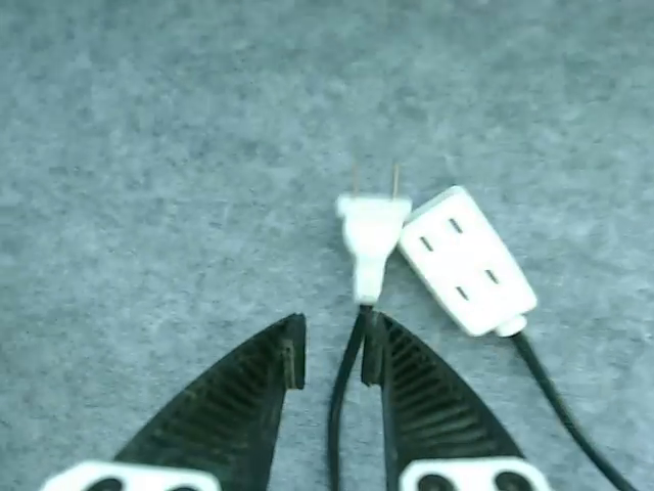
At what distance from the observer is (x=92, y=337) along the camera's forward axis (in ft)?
0.655

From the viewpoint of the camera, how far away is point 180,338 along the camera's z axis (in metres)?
0.195

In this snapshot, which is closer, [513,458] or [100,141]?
[513,458]

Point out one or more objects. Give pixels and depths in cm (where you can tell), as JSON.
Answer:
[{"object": "loose socket", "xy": [465, 262], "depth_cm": 17.4}, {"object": "plug", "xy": [369, 231]}]

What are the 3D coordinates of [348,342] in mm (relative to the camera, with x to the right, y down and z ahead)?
(4, 39, 187)

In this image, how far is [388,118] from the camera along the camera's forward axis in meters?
0.168

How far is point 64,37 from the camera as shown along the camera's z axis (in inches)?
6.86

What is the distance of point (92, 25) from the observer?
172 millimetres

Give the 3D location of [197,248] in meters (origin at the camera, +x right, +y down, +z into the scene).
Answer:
(-0.057, 0.001, 0.186)

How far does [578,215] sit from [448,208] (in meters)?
0.046

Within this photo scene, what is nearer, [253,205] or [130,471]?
[130,471]

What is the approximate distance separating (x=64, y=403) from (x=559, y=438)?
214 mm

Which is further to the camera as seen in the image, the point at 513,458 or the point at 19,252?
the point at 19,252

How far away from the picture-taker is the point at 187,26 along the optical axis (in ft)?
0.553

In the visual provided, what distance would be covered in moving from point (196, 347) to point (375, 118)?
119 mm

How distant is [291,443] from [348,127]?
13.5 cm

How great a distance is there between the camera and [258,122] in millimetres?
173

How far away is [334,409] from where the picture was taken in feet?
0.634
